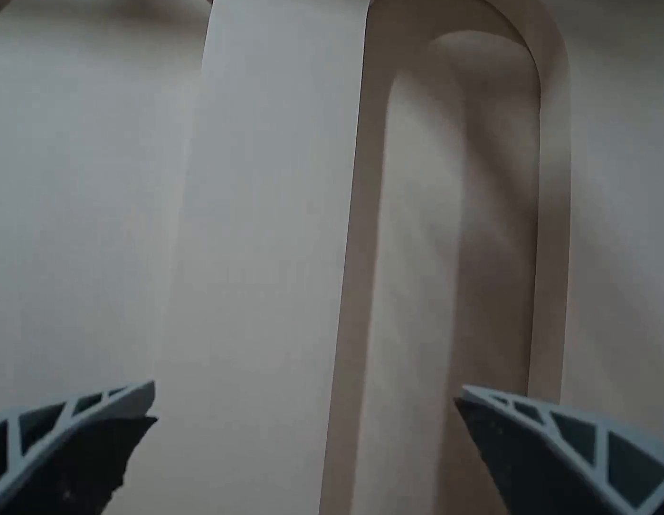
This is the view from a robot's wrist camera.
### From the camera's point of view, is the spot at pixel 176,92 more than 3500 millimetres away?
no

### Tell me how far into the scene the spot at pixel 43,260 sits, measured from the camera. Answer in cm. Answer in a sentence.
The distance from the camera to the spot at pixel 43,260 is 135.6 centimetres.

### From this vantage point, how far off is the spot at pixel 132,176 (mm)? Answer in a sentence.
The estimated depth of the spot at pixel 132,176 from the camera is 1437 millimetres.

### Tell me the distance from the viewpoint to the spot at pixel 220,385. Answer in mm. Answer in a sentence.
The spot at pixel 220,385 appears at a camera distance of 1265 millimetres.

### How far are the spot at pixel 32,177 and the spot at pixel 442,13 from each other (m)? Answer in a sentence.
The Euclidean distance from the spot at pixel 32,177 to the spot at pixel 442,13 measures 1.612 metres.

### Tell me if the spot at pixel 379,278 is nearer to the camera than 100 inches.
yes

